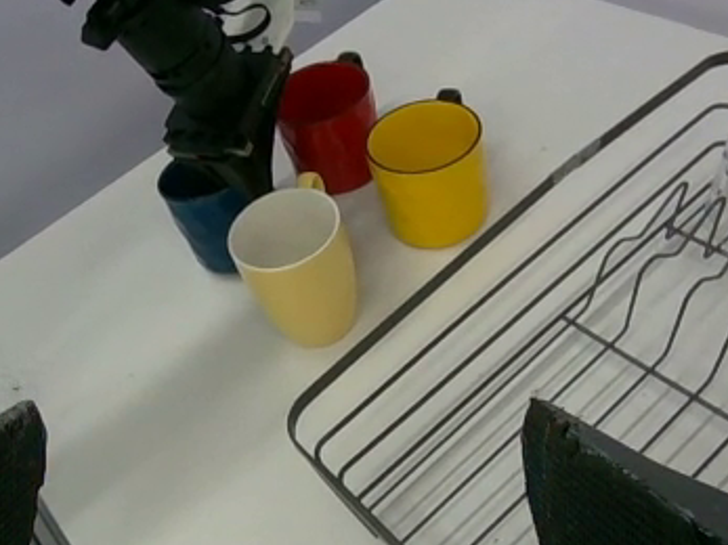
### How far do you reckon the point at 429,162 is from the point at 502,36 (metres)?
Best guess: 0.233 m.

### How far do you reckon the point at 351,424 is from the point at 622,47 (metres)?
Best guess: 0.458 m.

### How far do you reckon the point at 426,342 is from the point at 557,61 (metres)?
Best guess: 0.346 m.

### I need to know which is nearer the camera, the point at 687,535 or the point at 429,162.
The point at 687,535.

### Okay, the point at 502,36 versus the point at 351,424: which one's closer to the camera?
The point at 351,424 is closest.

